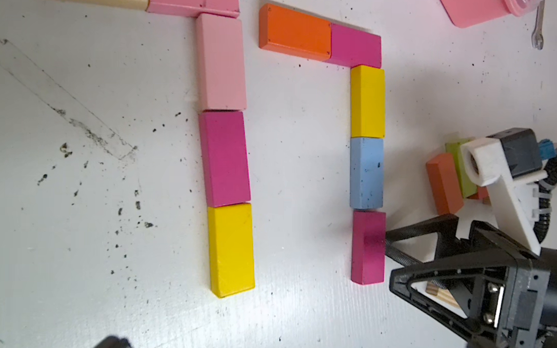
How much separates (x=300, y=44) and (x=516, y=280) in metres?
0.217

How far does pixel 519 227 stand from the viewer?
233 millimetres

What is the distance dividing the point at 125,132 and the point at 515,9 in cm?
38.1

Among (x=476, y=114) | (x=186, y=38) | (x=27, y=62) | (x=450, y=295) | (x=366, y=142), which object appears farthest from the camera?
(x=476, y=114)

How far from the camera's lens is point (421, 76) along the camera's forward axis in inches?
14.23

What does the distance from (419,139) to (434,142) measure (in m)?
0.027

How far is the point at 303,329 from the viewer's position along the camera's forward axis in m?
0.287

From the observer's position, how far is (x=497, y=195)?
235 millimetres

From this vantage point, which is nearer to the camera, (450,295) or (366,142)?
(450,295)

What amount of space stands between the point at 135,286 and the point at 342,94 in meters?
0.217

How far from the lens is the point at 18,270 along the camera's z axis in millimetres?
197

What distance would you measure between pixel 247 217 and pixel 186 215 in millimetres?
42

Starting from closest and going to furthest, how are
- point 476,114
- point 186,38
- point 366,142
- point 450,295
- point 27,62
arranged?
point 27,62
point 186,38
point 450,295
point 366,142
point 476,114

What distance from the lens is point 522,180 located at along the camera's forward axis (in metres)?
0.253

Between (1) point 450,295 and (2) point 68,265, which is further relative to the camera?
(1) point 450,295

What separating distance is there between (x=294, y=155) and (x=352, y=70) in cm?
9.6

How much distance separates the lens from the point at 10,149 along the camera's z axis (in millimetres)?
194

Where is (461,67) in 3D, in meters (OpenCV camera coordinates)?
(0.221, -0.121, 0.396)

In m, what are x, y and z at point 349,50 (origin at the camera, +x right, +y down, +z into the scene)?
(0.063, -0.101, 0.293)

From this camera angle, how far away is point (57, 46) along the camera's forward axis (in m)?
0.203

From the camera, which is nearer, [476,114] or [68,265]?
[68,265]

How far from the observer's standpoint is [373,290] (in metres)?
0.326

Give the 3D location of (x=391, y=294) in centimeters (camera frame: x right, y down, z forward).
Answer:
(11.3, 11.2, 33.8)
